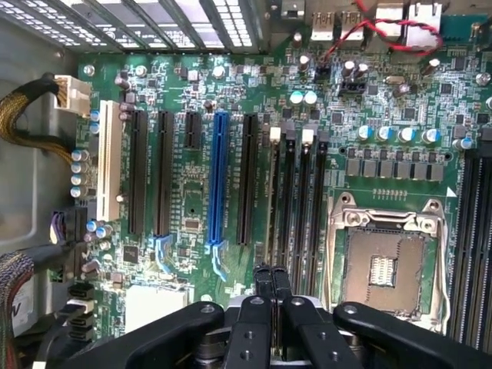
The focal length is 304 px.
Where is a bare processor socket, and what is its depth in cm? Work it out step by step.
Location: (383, 265)
Endpoints: (327, 256), (443, 265)
Apparent size = sqrt((443 - 327)^2 + (265 - 256)^2) = 116 px
Actual size ≈ 7.5 cm
Depth = focal length * actual size / apparent size = 304 * 7.5 / 116 = 19.7 cm
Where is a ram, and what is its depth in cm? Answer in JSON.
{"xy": [274, 196], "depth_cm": 21.0}
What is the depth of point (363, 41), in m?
0.193
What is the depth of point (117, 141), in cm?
22.0
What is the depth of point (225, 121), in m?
0.206
